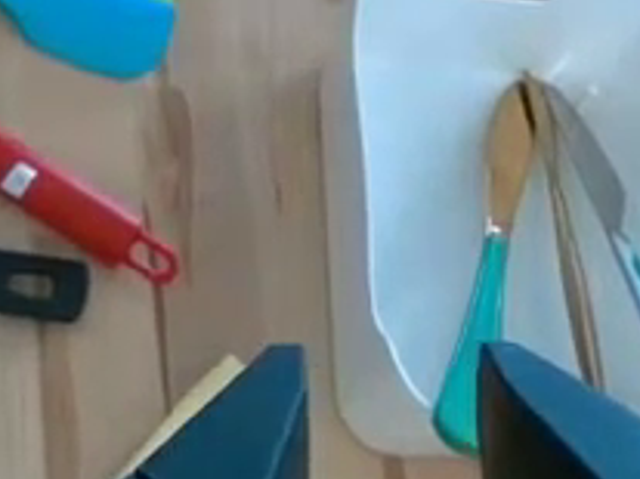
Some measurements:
In the real scene, the point at 613,387 and the point at 180,239 are separated by 17.2 centimetres, point to point.
The point at 85,4 is at a depth of 41.4 centimetres.
From the viewpoint of this photo, the point at 564,97 is 46.0 centimetres away.
How much farther the point at 214,20 is than the point at 613,387 from the camera: 7.3 centimetres.
Measured from the camera, the point at 558,239 is 41.5 centimetres away.
The point at 564,462 is at a depth of 8.1 centimetres.
The point at 180,239 lies at roughly 39.5 centimetres from the camera.
